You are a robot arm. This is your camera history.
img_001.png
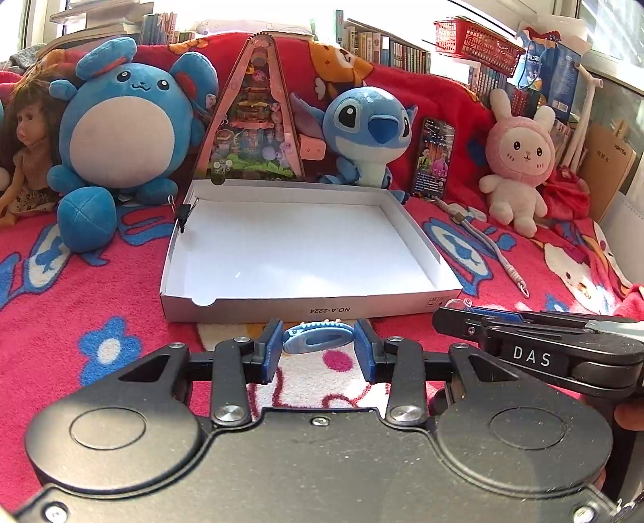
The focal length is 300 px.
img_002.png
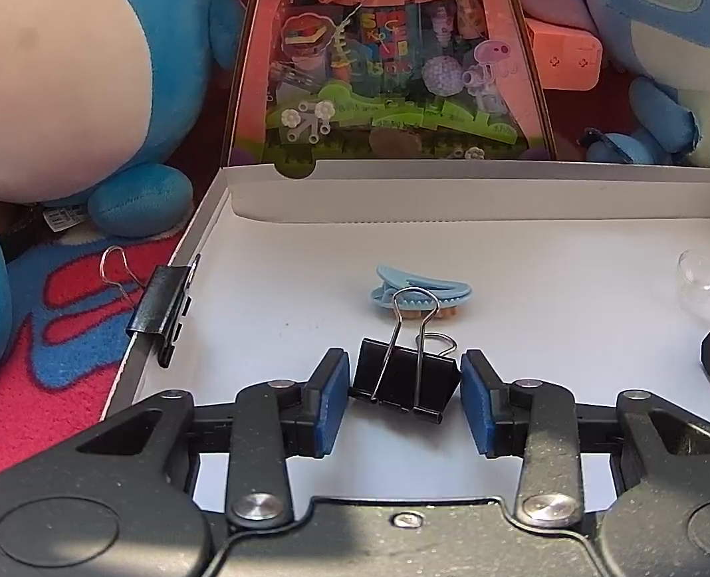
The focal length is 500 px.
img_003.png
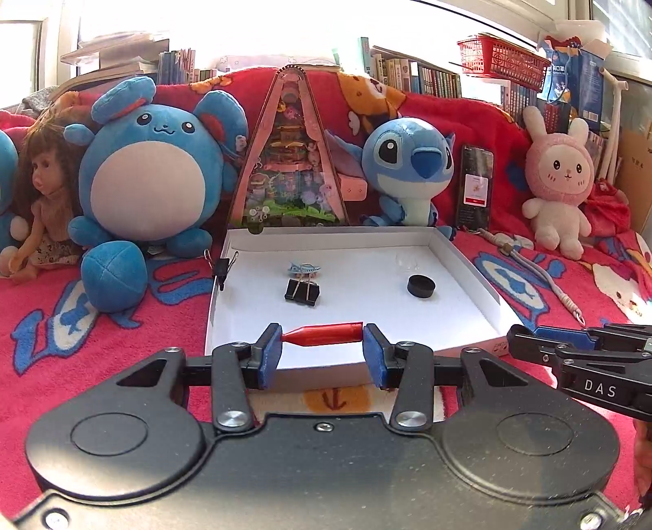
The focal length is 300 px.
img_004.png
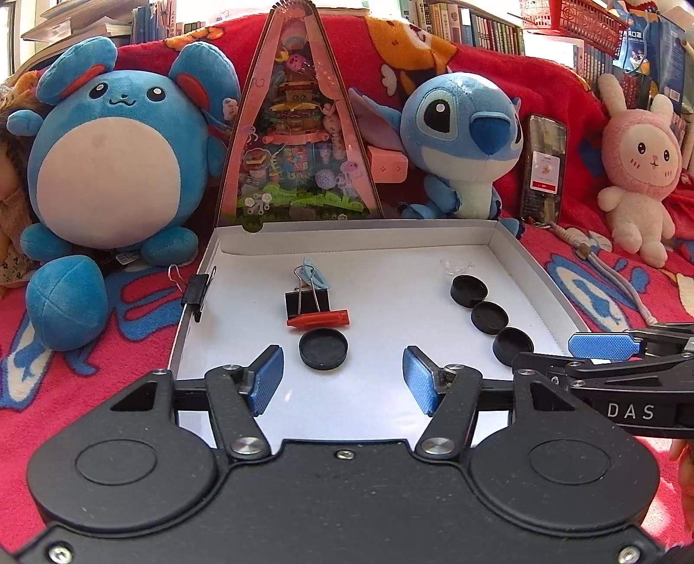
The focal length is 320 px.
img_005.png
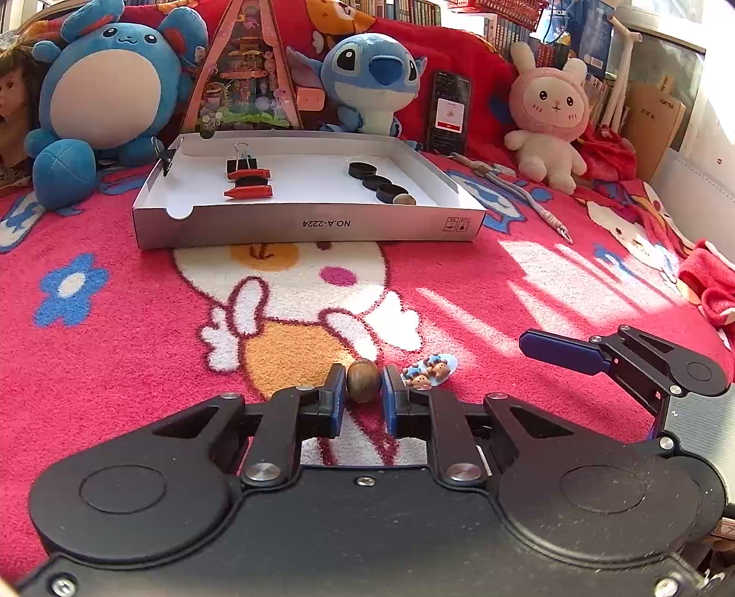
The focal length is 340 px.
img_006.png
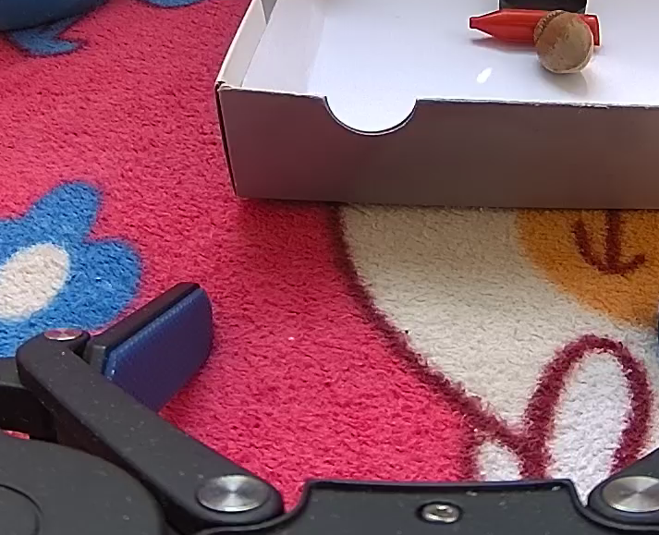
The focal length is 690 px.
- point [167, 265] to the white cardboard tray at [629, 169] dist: 11.8 cm.
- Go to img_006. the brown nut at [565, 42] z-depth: 19.9 cm.
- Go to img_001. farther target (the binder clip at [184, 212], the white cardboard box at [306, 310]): The binder clip.
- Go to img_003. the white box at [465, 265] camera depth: 36.3 cm.
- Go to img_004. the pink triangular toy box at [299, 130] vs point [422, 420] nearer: Point [422, 420].
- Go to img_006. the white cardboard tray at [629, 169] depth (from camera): 15.7 cm.
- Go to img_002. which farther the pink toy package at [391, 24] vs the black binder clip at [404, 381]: The pink toy package.
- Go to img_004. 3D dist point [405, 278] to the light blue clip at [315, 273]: 8.3 cm.
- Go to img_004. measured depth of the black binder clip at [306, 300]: 24.7 cm.
